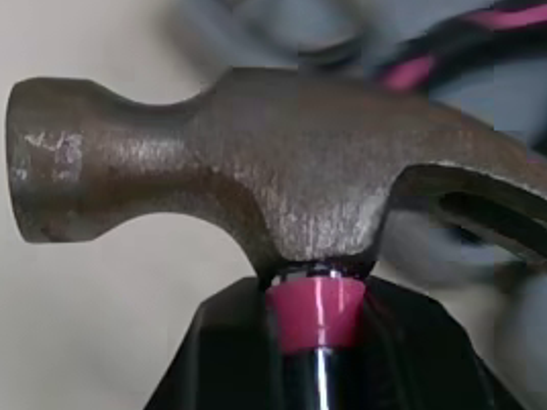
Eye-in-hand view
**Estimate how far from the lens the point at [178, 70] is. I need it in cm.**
22.7 cm.

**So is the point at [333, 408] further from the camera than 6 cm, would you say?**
yes

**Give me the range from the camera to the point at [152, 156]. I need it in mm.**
About 92 mm from the camera.

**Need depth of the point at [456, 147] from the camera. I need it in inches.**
That's 3.7 in.

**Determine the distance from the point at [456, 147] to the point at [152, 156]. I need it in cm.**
Estimated: 3.5 cm.

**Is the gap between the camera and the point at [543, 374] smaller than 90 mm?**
no

